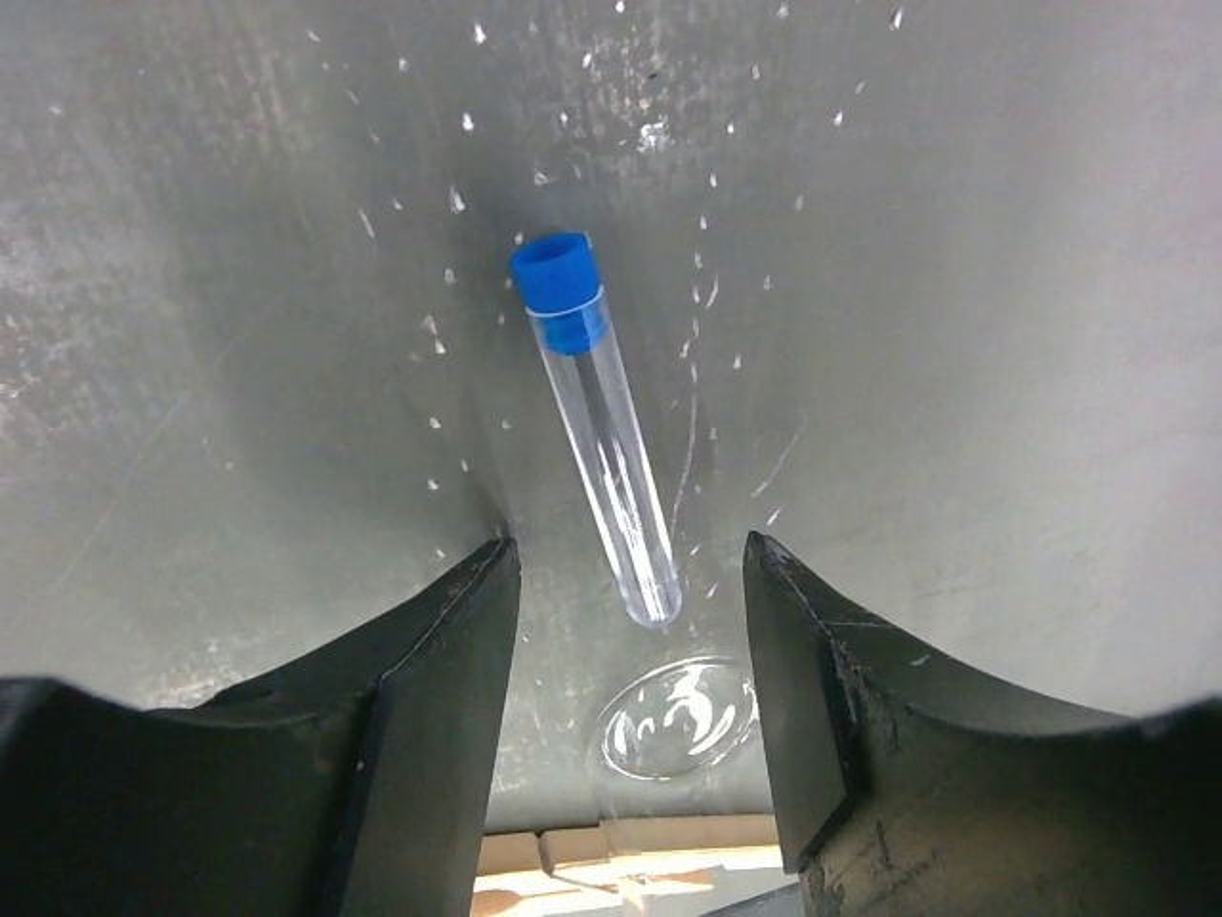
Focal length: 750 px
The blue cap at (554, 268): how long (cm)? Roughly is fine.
2 centimeters

